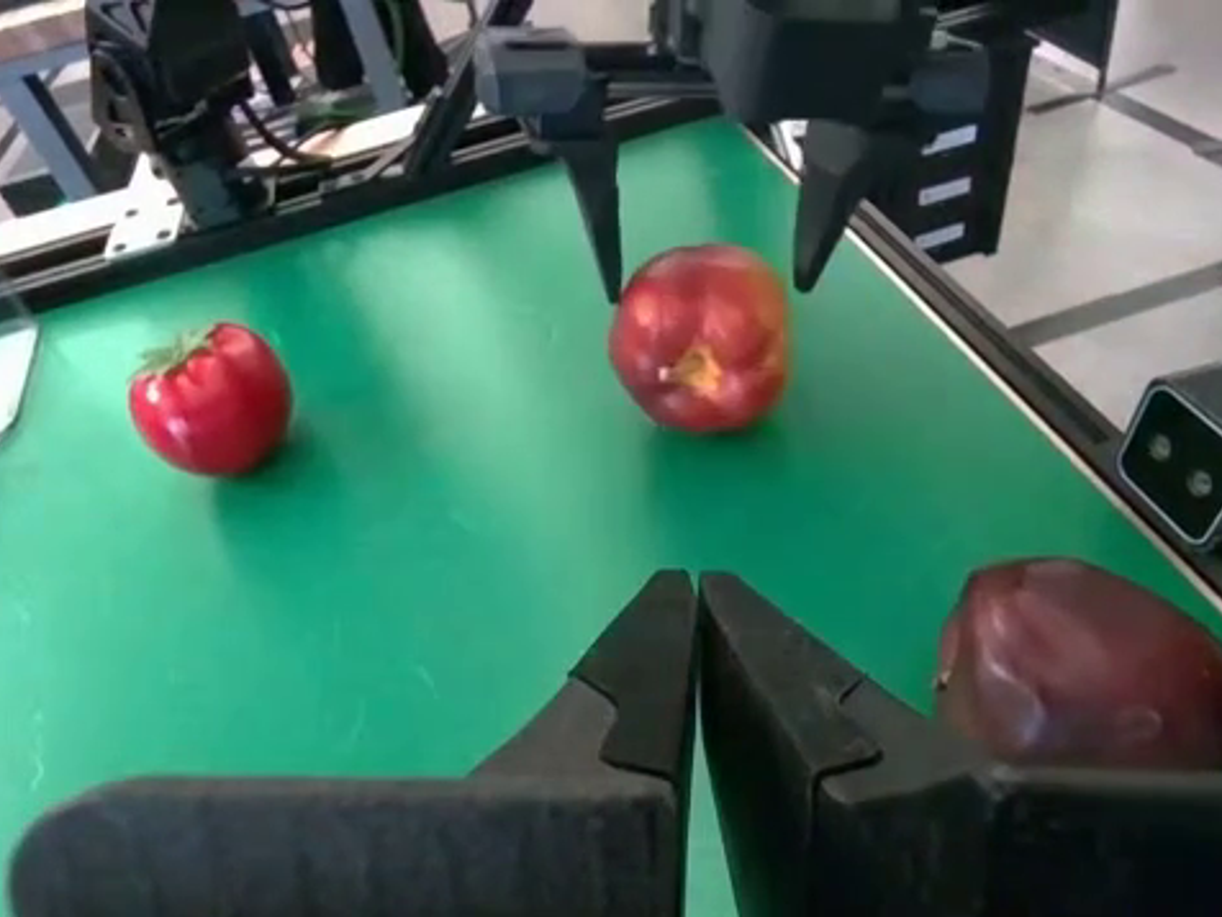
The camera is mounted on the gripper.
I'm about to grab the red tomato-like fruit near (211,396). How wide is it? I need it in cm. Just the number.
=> 6.7
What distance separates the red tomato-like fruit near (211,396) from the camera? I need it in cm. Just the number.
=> 36.3
